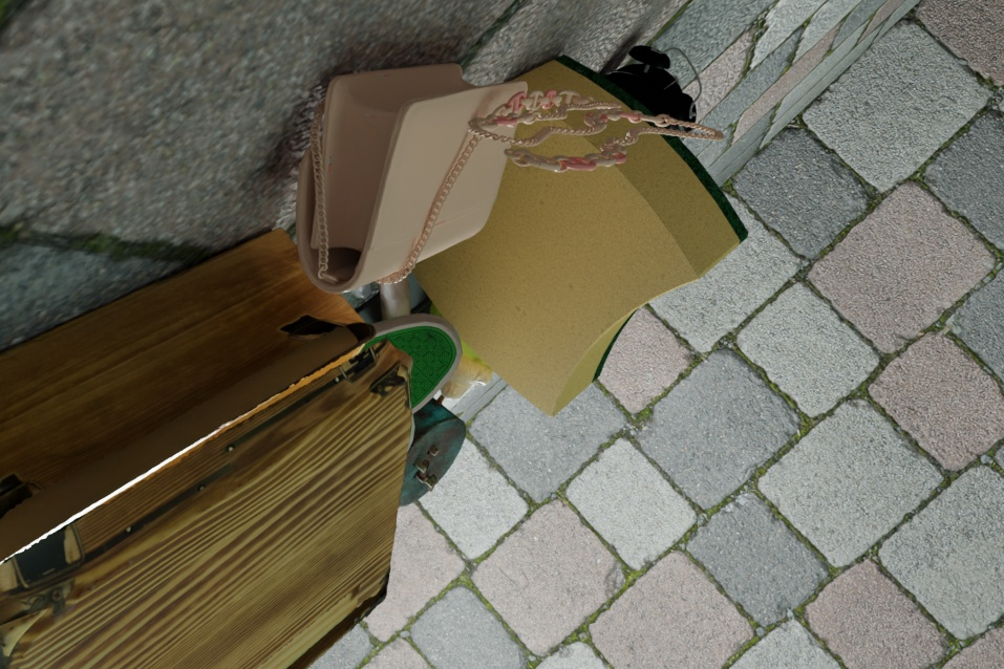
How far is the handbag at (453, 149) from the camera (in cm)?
51.9
